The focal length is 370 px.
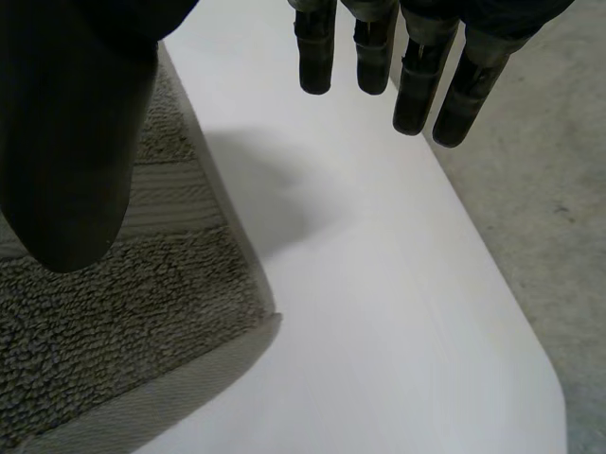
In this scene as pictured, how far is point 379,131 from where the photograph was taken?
0.434m

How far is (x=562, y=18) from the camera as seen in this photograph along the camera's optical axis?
0.440 meters

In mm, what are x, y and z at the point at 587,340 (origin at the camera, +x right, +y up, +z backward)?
(398, -162, -511)

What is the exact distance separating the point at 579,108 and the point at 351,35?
0.987 ft

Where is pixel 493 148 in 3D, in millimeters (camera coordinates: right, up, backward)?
(269, 105, -514)

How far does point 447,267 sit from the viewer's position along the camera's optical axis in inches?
15.92

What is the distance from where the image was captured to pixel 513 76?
48.1 centimetres

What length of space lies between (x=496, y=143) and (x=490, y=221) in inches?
4.44

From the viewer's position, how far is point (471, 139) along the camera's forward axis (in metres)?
0.527

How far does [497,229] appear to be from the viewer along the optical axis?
539mm

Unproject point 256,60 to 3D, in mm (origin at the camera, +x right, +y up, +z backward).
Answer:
(-36, 137, -311)

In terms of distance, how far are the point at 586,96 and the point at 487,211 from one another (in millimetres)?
181

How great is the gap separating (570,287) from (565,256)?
0.144ft

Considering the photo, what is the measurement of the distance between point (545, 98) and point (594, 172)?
0.110 meters

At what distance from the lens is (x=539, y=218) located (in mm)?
506

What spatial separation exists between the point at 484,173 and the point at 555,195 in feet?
0.301

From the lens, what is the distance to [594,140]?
45.3cm

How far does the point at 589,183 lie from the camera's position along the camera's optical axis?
46.6cm
